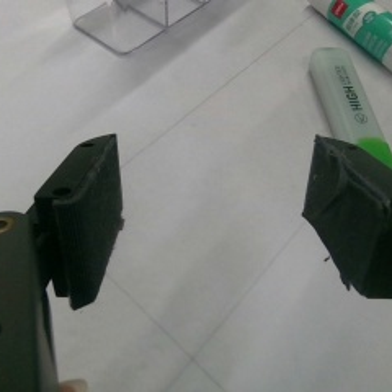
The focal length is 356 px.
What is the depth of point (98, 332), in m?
0.150
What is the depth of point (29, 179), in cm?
18.9
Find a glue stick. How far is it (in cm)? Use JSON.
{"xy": [369, 25], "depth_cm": 23.2}
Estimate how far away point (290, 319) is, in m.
0.153
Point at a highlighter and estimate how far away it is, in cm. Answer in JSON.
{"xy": [350, 105], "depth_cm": 20.1}
